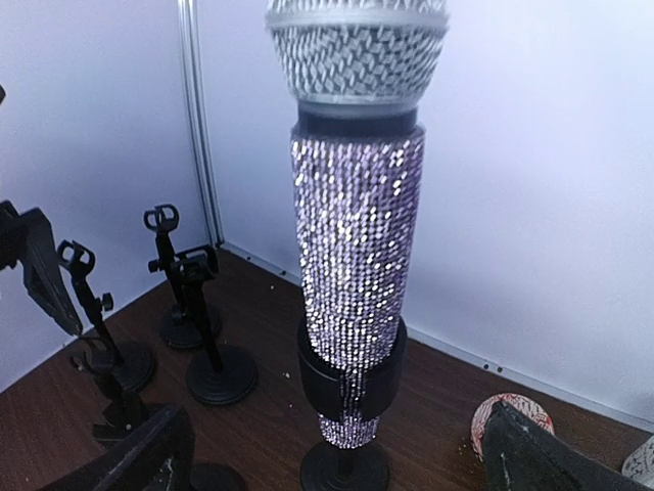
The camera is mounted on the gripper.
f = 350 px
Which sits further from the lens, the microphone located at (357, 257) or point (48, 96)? Point (48, 96) is the farther one.
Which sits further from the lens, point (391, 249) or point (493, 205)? Point (493, 205) is the farther one.
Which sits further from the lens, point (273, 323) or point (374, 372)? Point (273, 323) is the farther one.
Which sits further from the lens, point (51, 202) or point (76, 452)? Point (51, 202) is the farther one.
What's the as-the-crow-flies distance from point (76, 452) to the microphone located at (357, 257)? Roughly 53 cm in a straight line.
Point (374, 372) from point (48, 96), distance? Roughly 63 cm in a straight line.
